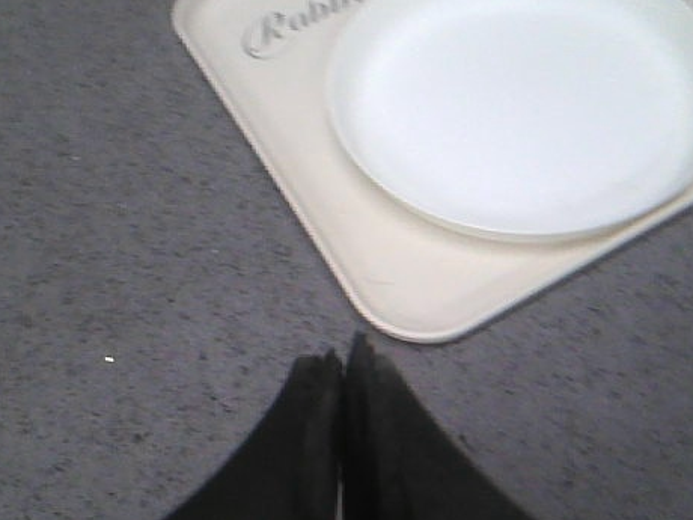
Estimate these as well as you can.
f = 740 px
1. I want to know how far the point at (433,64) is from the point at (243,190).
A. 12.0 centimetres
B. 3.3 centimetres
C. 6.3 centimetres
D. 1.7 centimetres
A
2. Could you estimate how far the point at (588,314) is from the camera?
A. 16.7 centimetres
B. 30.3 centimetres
B
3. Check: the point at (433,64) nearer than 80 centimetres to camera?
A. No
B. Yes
B
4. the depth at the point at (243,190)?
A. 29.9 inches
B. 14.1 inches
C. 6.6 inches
B
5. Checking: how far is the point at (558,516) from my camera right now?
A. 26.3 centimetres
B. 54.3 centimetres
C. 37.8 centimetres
A
